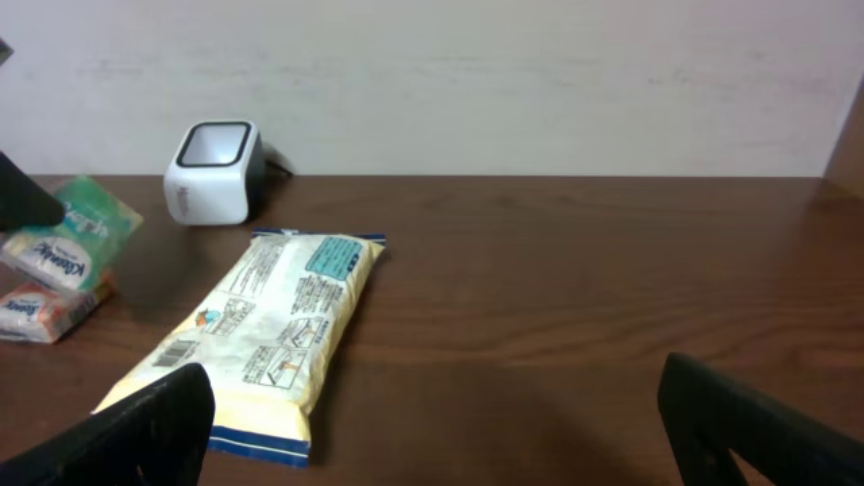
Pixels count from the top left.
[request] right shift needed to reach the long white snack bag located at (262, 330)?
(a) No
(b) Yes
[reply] a
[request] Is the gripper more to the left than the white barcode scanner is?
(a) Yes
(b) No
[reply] b
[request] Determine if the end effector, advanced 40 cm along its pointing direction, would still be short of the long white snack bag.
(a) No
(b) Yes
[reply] a
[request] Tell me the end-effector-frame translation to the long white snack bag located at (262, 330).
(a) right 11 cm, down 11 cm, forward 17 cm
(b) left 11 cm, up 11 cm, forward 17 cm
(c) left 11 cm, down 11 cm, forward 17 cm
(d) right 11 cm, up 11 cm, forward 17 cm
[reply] c
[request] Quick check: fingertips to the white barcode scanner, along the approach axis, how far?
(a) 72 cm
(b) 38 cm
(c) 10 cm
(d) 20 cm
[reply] b
